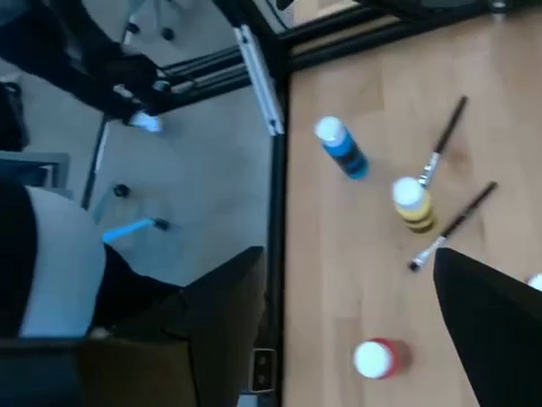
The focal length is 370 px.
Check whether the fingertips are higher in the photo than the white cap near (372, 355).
yes
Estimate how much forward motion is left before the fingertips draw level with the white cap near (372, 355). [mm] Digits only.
136
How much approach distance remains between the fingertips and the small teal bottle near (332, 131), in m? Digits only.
0.289
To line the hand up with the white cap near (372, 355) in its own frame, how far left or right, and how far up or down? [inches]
1.2 to the right, 6.5 down
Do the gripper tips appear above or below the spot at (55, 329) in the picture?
above
